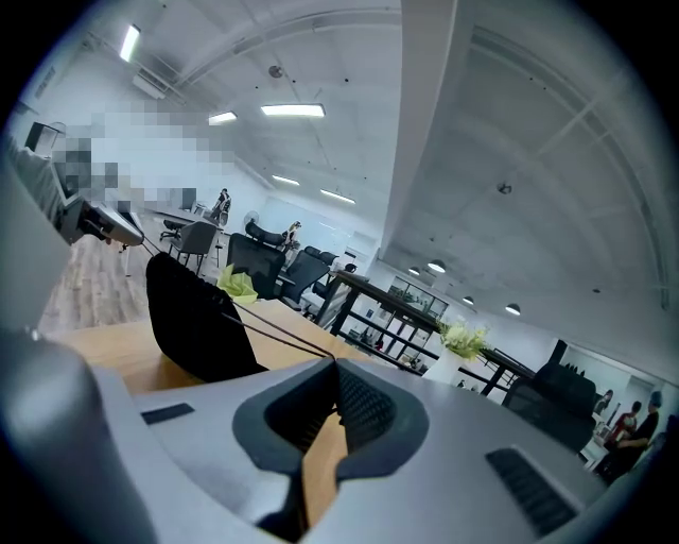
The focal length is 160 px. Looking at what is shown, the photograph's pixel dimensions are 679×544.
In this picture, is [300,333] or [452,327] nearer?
[452,327]

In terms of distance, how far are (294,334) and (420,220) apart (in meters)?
4.804

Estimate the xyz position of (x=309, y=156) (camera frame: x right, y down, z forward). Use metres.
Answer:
(-0.867, -3.557, 3.954)

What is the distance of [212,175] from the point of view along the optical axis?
12.095ft

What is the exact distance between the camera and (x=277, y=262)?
1411mm

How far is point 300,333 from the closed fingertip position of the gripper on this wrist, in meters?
0.520

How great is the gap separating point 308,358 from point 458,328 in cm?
45.1

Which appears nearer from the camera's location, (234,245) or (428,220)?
(234,245)

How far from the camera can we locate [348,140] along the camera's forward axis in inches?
114.09

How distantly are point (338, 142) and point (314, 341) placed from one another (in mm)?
4226

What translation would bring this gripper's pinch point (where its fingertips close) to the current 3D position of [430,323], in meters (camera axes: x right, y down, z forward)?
(0.617, 0.245, 0.859)

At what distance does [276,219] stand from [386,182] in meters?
3.913

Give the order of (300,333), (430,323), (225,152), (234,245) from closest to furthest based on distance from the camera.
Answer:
(300,333) → (430,323) → (234,245) → (225,152)

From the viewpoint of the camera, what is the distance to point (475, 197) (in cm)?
234.5

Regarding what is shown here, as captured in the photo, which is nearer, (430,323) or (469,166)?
(430,323)

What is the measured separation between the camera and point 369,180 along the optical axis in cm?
412.0

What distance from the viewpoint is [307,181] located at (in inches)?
206.51

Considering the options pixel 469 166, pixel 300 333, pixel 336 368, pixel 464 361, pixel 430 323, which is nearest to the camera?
pixel 336 368

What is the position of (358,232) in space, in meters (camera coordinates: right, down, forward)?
(0.661, -1.622, 5.399)

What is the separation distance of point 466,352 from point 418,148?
4.761 feet

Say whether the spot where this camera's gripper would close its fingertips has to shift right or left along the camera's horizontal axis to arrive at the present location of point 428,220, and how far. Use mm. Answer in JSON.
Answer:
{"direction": "right", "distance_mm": 2495}

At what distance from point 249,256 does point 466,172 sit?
11.241 feet

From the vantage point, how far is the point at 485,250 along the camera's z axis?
3586 millimetres

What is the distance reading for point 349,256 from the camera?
17.728 ft

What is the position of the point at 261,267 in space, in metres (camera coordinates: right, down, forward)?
(-0.673, -0.101, 1.307)

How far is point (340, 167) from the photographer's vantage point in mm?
4044

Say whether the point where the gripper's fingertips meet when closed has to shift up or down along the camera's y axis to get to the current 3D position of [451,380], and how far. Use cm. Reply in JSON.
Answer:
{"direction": "down", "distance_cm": 23.7}
